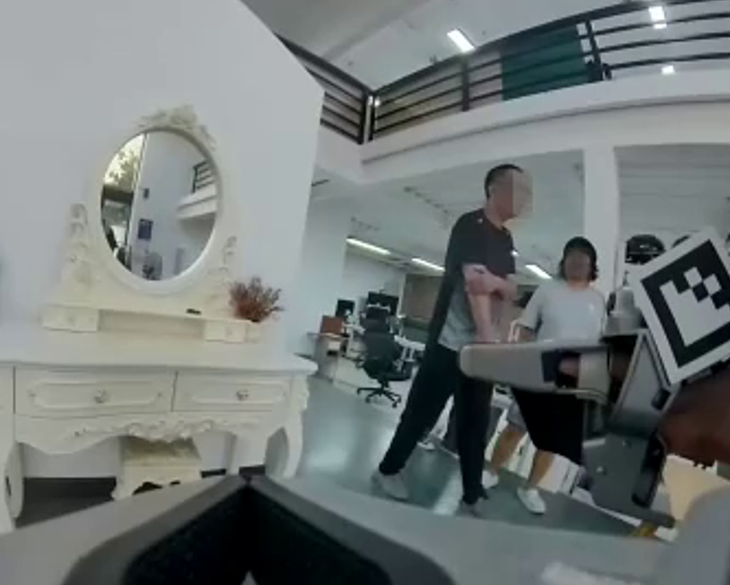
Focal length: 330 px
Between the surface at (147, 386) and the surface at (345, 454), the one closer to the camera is the surface at (147, 386).
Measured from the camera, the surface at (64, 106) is 0.72 meters away.
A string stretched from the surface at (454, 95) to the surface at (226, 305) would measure 3.24 meters.
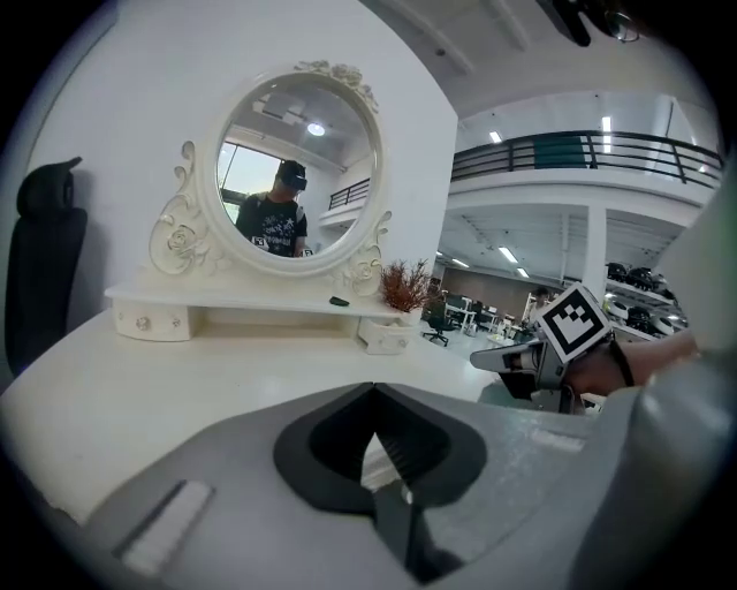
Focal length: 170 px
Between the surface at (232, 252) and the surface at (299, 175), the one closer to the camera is the surface at (232, 252).
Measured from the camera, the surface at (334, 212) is 0.49 meters away.
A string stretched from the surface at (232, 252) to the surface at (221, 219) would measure 0.08 meters.
